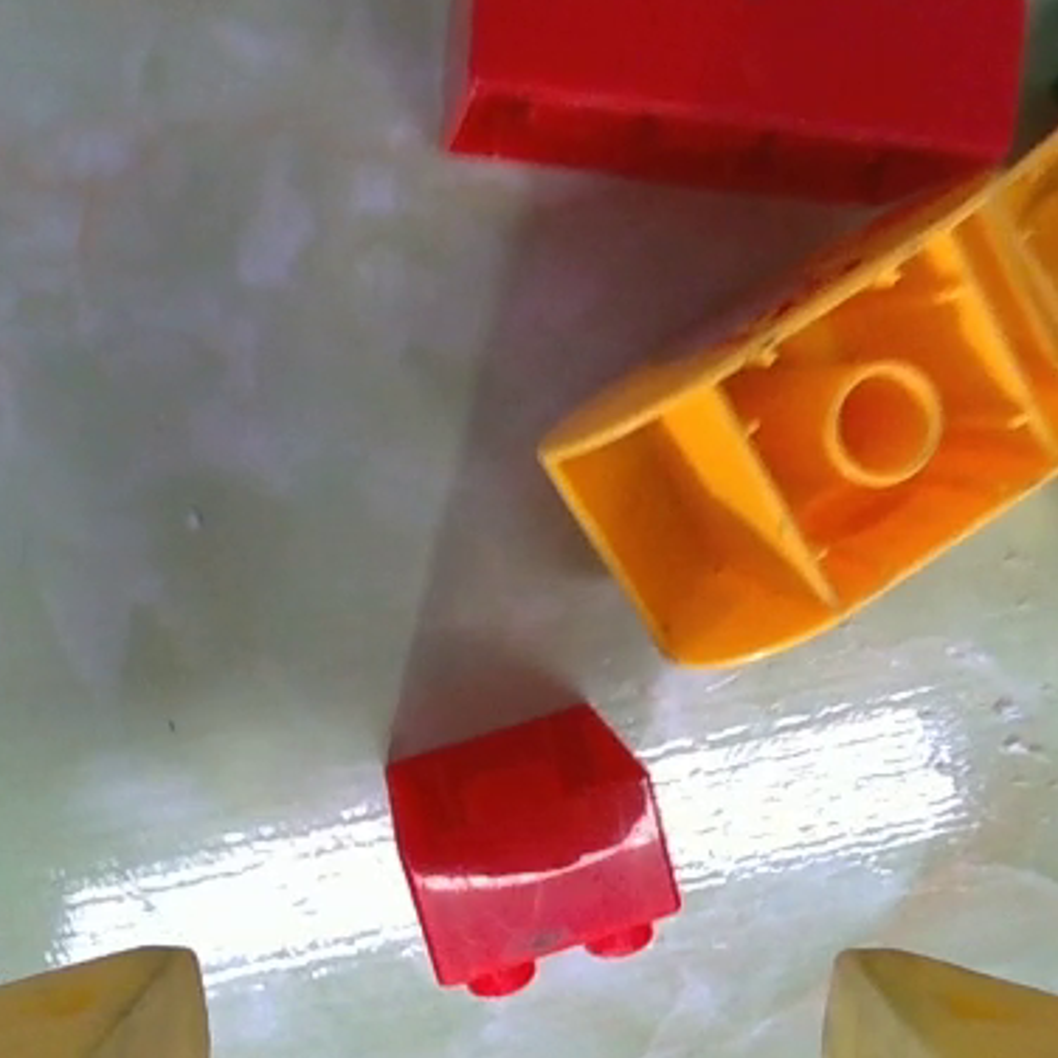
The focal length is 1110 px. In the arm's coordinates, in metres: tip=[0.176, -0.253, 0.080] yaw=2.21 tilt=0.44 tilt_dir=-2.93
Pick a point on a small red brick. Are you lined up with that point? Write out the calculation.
Small red brick: pixel (530, 845)
Going straight down, the gripper lands at: (438, 764)
Offset right in the picture ~ 0.010 m
Offset up in the picture ~ -0.008 m
Picture right, in the arm's axes = (cos(yaw), sin(yaw)) = (cos(2.21), sin(2.21)) = (-0.597, 0.803)
Picture up, in the arm's axes = (-sin(yaw), cos(yaw)) = (-0.803, -0.597)
Move = offset right * picture right + offset up * picture up = 0.010 * (-0.597, 0.803) + (-0.008) * (-0.803, -0.597) = (0.000, 0.013) m
Goal = tip + move = (0.176, -0.253) + (0.000, 0.013) = (0.176, -0.240) m
Distance to move = sqrt(0.000**2 + 0.013**2) = 0.013 m
Lined up (within 0.02 m)? 0.013 < 0.02, so yes
